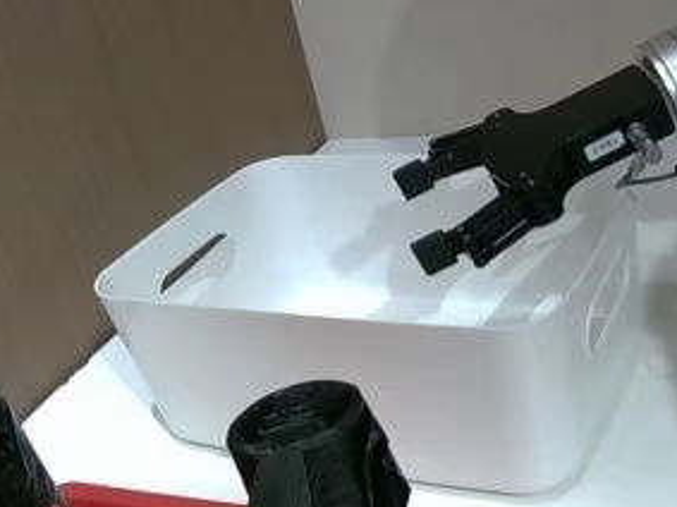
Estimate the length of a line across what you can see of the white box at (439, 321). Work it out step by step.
Real size ≈ 32.9 cm
Edge pixels: (105, 270), (635, 351)
Apparent size = √((635 - 105)² + (351 - 270)²) = 536 px
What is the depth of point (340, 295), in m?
0.71
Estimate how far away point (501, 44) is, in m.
0.92
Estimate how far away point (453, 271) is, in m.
0.68
